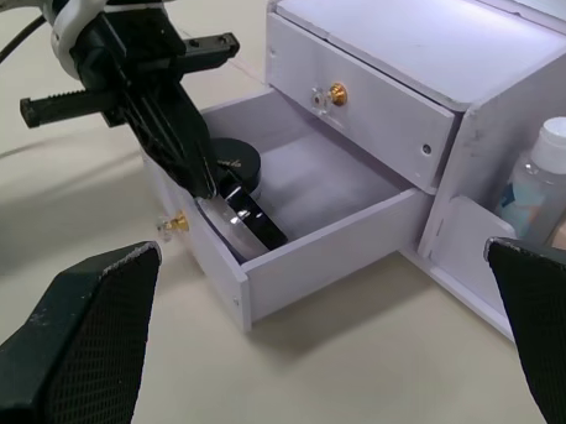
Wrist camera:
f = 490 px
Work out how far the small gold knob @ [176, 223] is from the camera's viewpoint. about 0.292 m
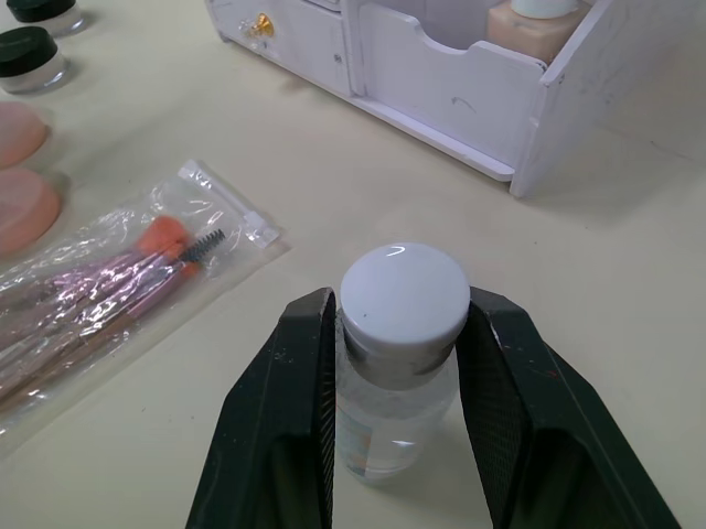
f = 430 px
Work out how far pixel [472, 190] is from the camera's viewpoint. about 0.237 m
